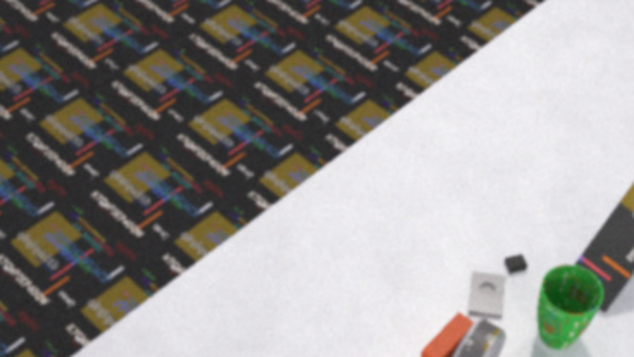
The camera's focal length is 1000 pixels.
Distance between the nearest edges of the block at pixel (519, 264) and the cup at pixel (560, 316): 0.072 meters
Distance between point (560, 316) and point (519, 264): 0.150 meters
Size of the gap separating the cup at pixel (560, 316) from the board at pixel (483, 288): 0.043 meters
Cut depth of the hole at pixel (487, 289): 0.006 meters
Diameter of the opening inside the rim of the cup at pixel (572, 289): 0.067 meters
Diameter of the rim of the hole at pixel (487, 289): 0.021 meters
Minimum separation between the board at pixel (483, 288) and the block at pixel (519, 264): 0.009 meters
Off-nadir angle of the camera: 40 deg
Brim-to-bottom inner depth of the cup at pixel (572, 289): 0.092 meters
